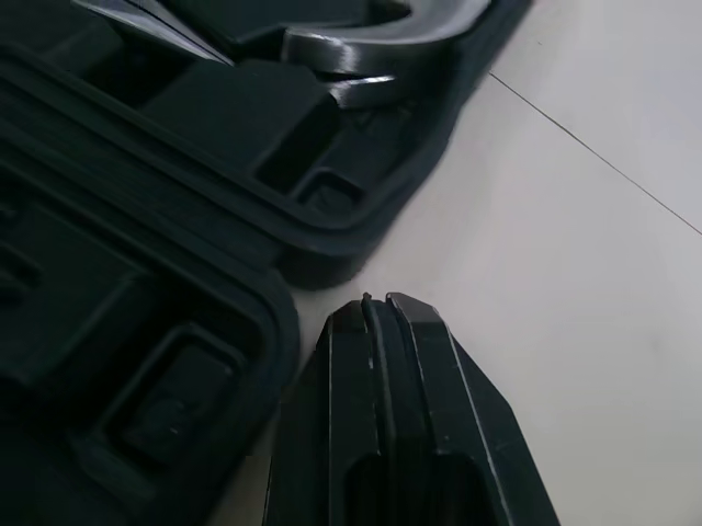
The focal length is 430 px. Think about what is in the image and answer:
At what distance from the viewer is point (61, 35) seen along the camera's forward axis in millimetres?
89

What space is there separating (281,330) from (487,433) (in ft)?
0.117

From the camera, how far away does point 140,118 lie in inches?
3.18

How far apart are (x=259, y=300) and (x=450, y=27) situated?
85 millimetres

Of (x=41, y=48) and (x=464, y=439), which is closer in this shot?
(x=464, y=439)

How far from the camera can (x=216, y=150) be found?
81 millimetres

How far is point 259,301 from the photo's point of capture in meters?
0.073

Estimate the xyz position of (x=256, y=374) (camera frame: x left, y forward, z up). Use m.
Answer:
(0.016, 0.071, -0.018)

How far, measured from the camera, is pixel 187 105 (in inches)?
3.35

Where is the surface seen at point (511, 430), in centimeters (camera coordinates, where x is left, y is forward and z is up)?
(-2.2, 6.0, -2.3)

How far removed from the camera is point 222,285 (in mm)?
73

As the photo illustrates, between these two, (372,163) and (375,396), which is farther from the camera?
(372,163)

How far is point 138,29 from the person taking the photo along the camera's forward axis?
95mm

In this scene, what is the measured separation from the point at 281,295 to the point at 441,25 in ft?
0.268

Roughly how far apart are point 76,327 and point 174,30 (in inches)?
2.78

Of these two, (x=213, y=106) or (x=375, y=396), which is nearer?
(x=375, y=396)

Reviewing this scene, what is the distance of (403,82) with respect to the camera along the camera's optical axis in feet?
0.356

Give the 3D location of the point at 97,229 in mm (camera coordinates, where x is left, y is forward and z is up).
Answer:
(45, 74, 6)

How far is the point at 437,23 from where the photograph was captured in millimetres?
108

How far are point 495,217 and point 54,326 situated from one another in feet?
0.345
